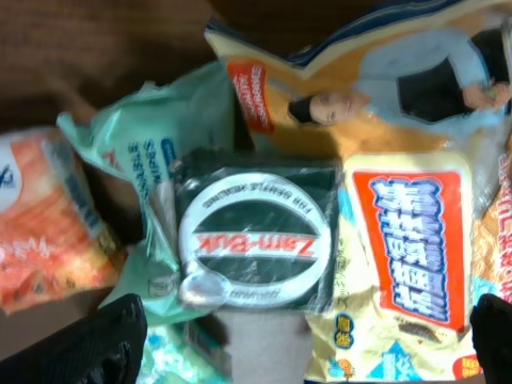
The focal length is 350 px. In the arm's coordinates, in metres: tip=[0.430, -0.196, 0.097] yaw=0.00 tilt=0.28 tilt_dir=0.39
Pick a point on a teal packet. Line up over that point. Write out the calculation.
Teal packet: at (171, 118)
Where the gripper would land: (278, 252)
Gap right in the image ≈ -0.036 m
Gap up in the image ≈ 0.044 m
Image right, in the arm's axes = (cos(yaw), sin(yaw)) = (cos(0.00), sin(0.00)) = (1.000, 0.000)
Image up, in the arm's axes = (-sin(yaw), cos(yaw)) = (0.000, 1.000)
Move = gap right * image right + gap up * image up = -0.036 * (1.000, 0.000) + 0.044 * (0.000, 1.000) = (-0.036, 0.044) m
Goal = tip + move = (0.430, -0.196) + (-0.036, 0.044) = (0.394, -0.152) m
Length of the move = sqrt((-0.036)^2 + 0.044^2) = 0.057 m
Lined up before the move (within 0.02 m)? 0.057 >= 0.02, so no
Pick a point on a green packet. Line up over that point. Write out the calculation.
Green packet: at (186, 358)
Where the gripper would land: (278, 252)
Gap right in the image ≈ -0.043 m
Gap up in the image ≈ -0.083 m
Image right, in the arm's axes = (cos(yaw), sin(yaw)) = (cos(0.00), sin(0.00)) = (1.000, 0.000)
Image up, in the arm's axes = (-sin(yaw), cos(yaw)) = (0.000, 1.000)
Move = gap right * image right + gap up * image up = -0.043 * (1.000, 0.000) + (-0.083) * (0.000, 1.000) = (-0.043, -0.083) m
Goal = tip + move = (0.430, -0.196) + (-0.043, -0.083) = (0.387, -0.279) m
Length of the move = sqrt((-0.043)^2 + (-0.083)^2) = 0.093 m
Lined up before the move (within 0.02 m)? 0.093 >= 0.02, so no
